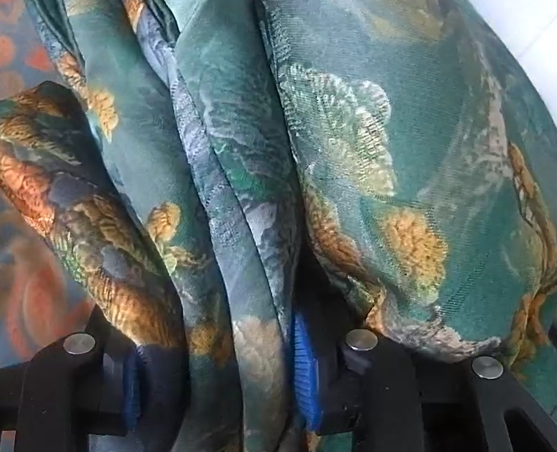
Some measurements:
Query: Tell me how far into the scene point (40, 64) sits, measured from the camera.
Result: 24.3 cm
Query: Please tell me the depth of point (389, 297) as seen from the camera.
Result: 8.5 cm
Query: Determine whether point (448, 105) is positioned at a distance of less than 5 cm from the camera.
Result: no
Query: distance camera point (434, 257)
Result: 8.0 cm
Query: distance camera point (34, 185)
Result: 9.6 cm
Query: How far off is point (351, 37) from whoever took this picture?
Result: 8.0 cm
